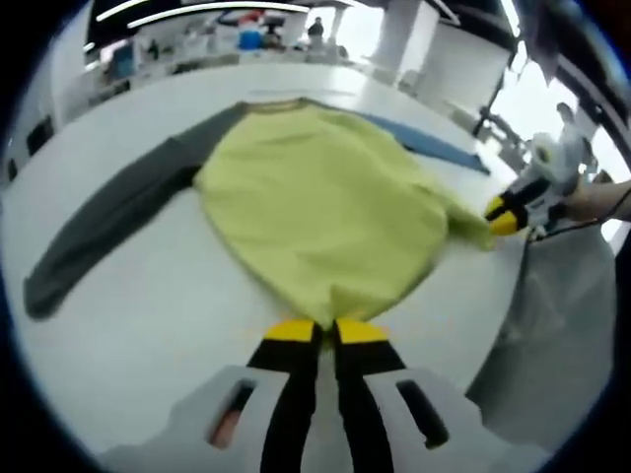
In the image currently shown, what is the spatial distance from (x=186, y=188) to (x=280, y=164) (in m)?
0.101

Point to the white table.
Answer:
[128,325]

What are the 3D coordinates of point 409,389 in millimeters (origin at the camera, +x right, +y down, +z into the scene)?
(29, 54, 52)

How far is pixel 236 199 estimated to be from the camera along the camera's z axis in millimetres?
167

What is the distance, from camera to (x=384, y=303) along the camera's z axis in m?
0.138

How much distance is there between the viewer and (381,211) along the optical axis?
0.175 m

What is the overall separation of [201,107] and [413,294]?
0.441 m

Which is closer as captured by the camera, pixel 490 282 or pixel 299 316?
pixel 299 316

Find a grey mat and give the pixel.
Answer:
[542,345]

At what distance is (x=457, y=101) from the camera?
10.065 feet

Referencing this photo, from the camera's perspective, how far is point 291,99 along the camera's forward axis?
14.79 inches

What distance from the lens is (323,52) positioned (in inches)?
67.63

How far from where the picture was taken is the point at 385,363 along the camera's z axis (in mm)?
68

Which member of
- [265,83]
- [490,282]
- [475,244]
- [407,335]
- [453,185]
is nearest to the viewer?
[407,335]

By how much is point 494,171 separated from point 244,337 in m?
0.642

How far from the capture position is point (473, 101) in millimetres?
2813

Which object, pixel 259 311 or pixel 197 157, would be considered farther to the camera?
pixel 197 157

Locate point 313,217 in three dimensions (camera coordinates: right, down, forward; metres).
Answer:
(-0.009, -0.012, 0.172)

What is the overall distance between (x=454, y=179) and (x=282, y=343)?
0.344 meters
